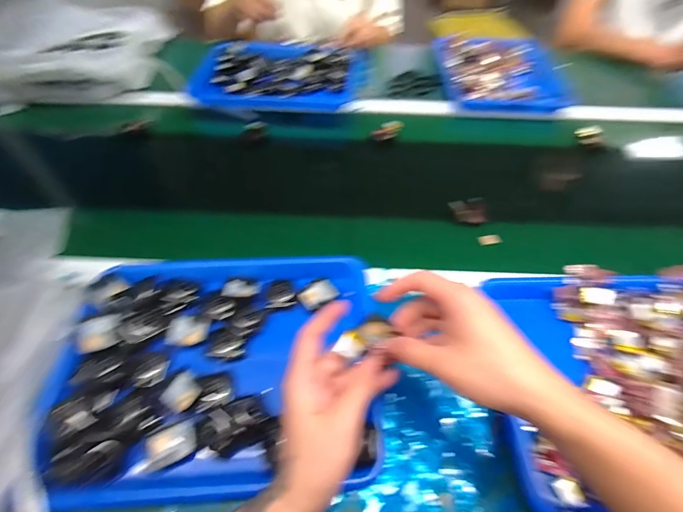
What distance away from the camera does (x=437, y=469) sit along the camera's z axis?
322mm

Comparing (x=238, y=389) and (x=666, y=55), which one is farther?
(x=666, y=55)

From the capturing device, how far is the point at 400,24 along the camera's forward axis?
94.5cm

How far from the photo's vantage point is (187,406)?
33.6cm

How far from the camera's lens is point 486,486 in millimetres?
309

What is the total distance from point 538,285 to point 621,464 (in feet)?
0.764

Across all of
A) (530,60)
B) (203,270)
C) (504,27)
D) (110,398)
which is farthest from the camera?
(504,27)

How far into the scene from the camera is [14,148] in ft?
2.494

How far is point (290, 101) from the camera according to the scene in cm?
65.8

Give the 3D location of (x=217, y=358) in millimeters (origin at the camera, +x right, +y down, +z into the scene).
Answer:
(-139, 115, 373)

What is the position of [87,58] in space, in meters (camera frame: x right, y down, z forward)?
(-0.499, -0.386, 0.672)

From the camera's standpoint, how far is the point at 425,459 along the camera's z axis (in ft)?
1.070

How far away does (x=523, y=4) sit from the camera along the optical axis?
2134mm

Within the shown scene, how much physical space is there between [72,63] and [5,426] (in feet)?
2.192

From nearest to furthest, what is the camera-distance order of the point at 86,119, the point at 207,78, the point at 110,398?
the point at 110,398
the point at 207,78
the point at 86,119

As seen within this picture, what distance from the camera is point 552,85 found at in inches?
26.97

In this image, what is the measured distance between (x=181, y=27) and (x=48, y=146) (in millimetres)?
790

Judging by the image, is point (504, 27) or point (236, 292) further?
point (504, 27)

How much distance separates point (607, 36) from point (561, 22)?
12.2 cm

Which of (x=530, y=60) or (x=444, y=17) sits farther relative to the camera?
(x=444, y=17)

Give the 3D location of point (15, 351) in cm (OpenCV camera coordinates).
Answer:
(-30.8, 9.1, 31.8)

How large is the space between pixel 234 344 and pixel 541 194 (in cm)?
129.6

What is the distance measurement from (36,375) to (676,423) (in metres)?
0.614
